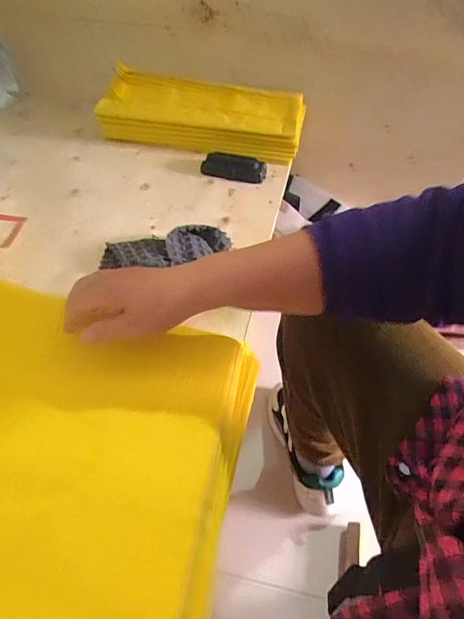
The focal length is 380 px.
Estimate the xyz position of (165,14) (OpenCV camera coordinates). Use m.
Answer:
(-0.126, -0.553, 0.728)

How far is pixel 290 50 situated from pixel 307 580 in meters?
0.957

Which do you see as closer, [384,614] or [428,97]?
[384,614]

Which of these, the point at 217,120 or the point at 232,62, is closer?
the point at 217,120

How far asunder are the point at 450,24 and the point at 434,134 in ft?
0.713

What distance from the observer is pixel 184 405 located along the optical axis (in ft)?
1.105

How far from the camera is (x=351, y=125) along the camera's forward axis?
79.4 cm

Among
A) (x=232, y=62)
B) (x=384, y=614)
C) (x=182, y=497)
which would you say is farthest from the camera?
(x=232, y=62)

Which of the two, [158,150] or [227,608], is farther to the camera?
[158,150]

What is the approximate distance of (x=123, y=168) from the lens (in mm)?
682

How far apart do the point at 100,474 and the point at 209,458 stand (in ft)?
0.280

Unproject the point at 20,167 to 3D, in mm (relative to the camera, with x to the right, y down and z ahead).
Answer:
(-359, -239, 652)

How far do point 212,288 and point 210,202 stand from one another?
33.4 cm

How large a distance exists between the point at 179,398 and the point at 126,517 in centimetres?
10.0

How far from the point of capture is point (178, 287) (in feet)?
1.028

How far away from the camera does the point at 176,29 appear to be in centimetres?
75.8

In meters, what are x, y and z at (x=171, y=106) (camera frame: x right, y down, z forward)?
(-0.114, -0.380, 0.723)

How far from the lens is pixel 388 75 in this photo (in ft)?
2.385

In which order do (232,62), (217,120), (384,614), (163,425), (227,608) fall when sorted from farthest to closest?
(232,62)
(217,120)
(227,608)
(163,425)
(384,614)

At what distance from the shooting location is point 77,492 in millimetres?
285

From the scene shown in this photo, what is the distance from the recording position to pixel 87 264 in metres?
0.524

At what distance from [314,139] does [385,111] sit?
148mm

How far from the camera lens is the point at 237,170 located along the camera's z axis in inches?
26.14
